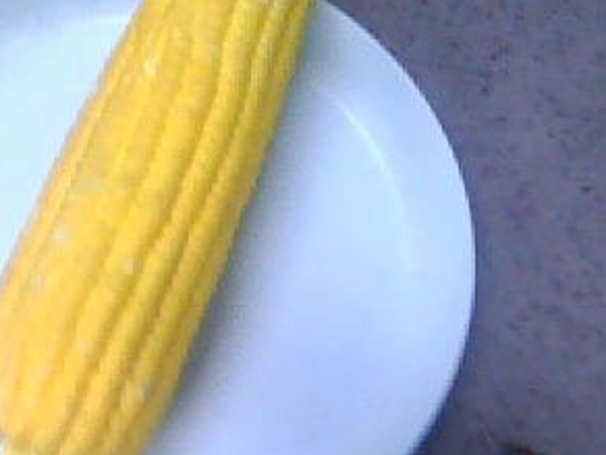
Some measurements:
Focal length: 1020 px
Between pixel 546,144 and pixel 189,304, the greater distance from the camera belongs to pixel 546,144.
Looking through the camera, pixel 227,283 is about 28.6 cm away.
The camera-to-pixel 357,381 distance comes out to 27.4 cm.
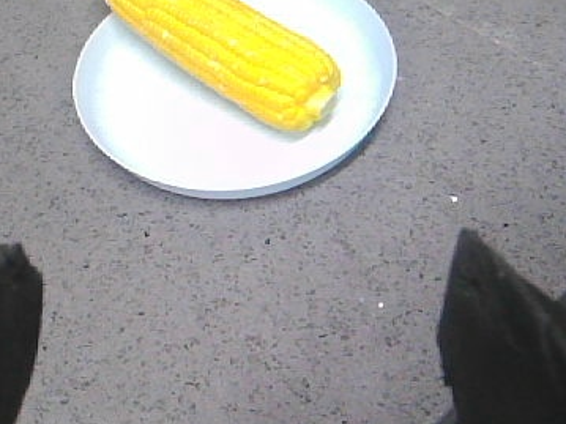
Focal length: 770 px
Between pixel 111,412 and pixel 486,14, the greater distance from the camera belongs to pixel 486,14.
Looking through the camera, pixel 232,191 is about 38.4 cm away.
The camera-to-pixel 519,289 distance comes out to 9.7 cm.
